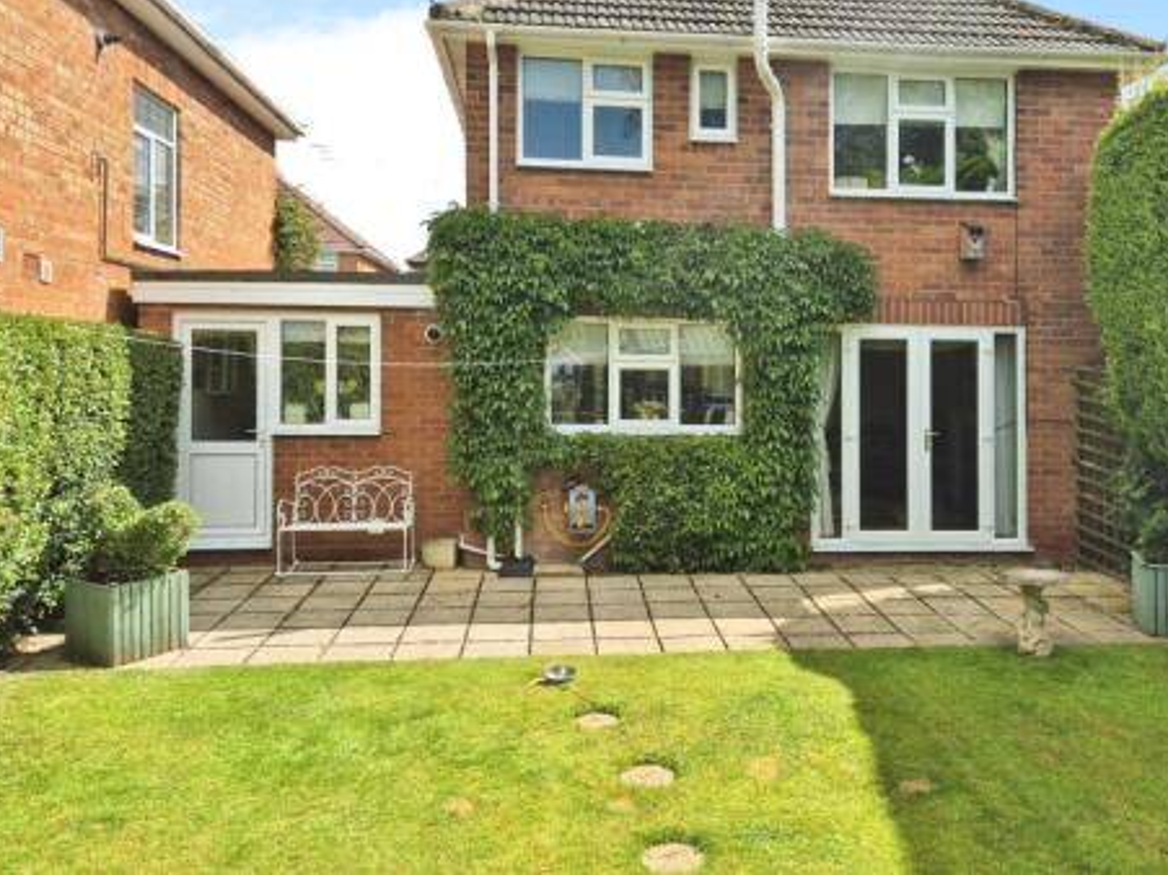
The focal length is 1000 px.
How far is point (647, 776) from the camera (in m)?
4.925
